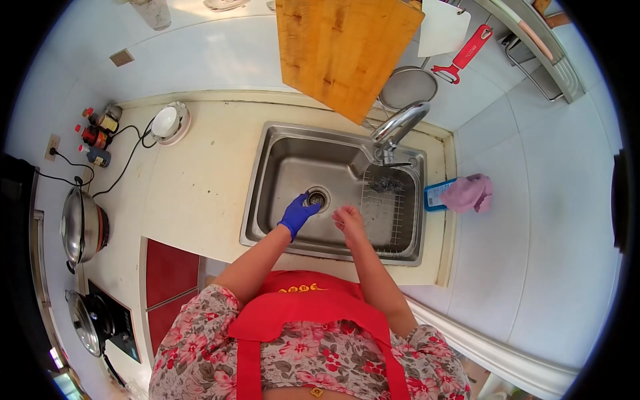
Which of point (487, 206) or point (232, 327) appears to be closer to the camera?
point (232, 327)

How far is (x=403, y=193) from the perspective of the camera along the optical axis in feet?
2.448

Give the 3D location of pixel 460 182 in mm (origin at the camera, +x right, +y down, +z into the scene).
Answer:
(436, -60, 498)

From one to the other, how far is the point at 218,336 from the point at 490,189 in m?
0.672

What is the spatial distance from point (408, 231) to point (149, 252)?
192.6cm

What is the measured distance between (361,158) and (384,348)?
2.403 feet

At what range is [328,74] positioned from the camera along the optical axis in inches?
13.87

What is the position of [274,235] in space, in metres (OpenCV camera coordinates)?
(-0.087, 0.072, 0.437)

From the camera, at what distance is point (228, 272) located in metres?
0.376

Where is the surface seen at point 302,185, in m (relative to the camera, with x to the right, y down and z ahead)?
(-0.053, -0.072, 0.876)

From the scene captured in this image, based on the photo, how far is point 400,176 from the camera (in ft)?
2.473

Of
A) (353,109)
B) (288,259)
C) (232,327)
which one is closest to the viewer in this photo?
(232,327)

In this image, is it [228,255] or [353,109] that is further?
[228,255]

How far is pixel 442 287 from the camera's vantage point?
586mm

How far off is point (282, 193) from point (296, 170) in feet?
0.381

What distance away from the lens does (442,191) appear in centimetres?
56.3

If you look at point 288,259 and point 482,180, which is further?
point 288,259

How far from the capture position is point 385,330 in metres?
0.238

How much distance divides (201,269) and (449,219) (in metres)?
1.435

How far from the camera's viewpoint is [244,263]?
15.14 inches

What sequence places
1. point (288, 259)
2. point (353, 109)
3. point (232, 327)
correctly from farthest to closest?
point (288, 259), point (353, 109), point (232, 327)

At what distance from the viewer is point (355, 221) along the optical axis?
1.680ft

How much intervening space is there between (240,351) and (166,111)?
2.722ft
